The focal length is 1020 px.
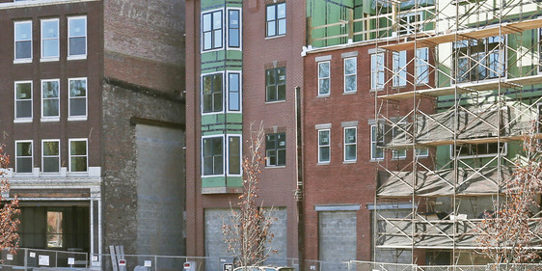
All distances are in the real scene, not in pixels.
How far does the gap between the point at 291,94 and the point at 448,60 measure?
7.59 meters

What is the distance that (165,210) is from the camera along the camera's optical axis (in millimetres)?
53425

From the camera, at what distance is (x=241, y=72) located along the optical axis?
4839cm

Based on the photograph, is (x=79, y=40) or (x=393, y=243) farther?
(x=79, y=40)

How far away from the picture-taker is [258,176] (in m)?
47.0

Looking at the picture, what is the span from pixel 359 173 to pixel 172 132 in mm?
14428

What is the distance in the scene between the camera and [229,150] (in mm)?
48216

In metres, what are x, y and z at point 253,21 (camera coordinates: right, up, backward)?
(-0.83, 5.39, -48.16)

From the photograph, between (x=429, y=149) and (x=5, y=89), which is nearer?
(x=429, y=149)

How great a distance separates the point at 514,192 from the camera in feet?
86.3

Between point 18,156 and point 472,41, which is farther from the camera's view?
point 18,156

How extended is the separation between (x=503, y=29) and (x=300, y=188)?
38.6 feet

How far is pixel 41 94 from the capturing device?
52151 millimetres

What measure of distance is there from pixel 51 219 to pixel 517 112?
91.5 feet

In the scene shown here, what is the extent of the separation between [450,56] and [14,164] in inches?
920

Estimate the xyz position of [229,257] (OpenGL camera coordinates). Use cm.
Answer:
(-190, -558, -4755)

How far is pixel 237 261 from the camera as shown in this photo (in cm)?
4370

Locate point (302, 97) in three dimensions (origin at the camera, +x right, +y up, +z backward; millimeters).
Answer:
(1419, 1695, -45723)

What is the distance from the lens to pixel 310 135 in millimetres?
45470

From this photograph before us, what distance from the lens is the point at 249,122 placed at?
1882 inches

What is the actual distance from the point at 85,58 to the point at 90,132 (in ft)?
12.2
